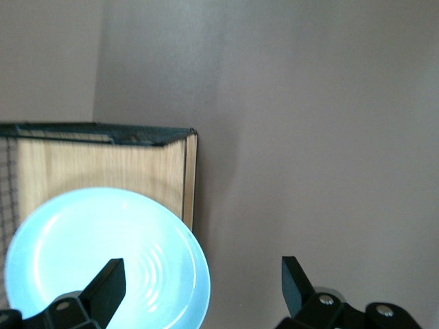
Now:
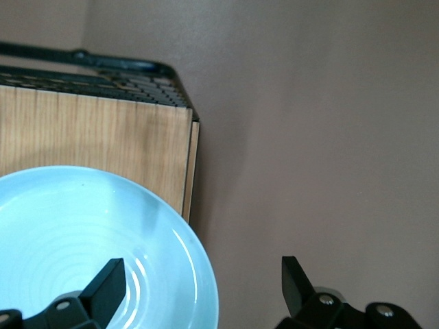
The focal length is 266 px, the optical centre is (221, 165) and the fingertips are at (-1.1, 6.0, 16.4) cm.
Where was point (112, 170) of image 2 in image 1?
[129, 186]
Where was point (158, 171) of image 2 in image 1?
[163, 186]
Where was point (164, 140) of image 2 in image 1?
[165, 164]
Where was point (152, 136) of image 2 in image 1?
[157, 162]
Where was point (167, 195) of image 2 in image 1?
[170, 203]
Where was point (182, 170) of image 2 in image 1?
[180, 185]
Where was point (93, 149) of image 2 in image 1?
[115, 172]
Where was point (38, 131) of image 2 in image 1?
[77, 161]
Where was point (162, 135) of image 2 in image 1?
[164, 161]
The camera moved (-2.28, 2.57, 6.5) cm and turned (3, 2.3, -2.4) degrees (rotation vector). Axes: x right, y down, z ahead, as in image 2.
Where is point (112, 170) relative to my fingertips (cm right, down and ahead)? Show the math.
In image 1: (129, 186)
Lens distortion: small
Without the rotation = (129, 186) rotated by (-3, -2.3, 2.4) degrees = (115, 196)
Shift in y = 196 - 170 = 26 px
Pixels from centre = 196 - 165 = 31 px
Depth = (focal length * move down - pixels from centre * move ahead) / shift = (266 * 2.57 - 31 * 6.5) / 26 = (683.62 - 201.5) / 26 = 482.12 / 26 = 18.5 cm
Right of the camera = (x - centre x) * depth / focal length = (112 - 221) * 18.5 / 266 = -7.6 cm
Down from the camera = (y - centre y) * depth / focal length = (170 - 165) * 18.5 / 266 = 0.3 cm
Offset = (right, down, depth) - fingertips = (-7.6, 0.3, 18.5) - (-1.1, 6.0, 16.4) = (-6.5, -5.7, 2.1) cm
Between the fingers? no
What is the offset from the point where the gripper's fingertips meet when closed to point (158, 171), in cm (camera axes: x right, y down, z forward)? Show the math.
In image 1: (163, 186)
Lens distortion: small
Without the rotation = (163, 186) rotated by (-3, -2.3, 2.4) degrees = (150, 198)
Shift in y = 198 - 171 = 27 px
Pixels from centre = 198 - 165 = 33 px
Depth = (focal length * move down - pixels from centre * move ahead) / shift = (266 * 2.57 - 33 * 6.5) / 27 = (683.62 - 214.5) / 27 = 469.12 / 27 = 17.4 cm
Right of the camera = (x - centre x) * depth / focal length = (158 - 221) * 17.4 / 266 = -4.1 cm
Down from the camera = (y - centre y) * depth / focal length = (171 - 165) * 17.4 / 266 = 0.4 cm
Offset = (right, down, depth) - fingertips = (-4.1, 0.4, 17.4) - (-1.1, 6.0, 16.4) = (-3.0, -5.6, 1.0) cm
Between the fingers? no
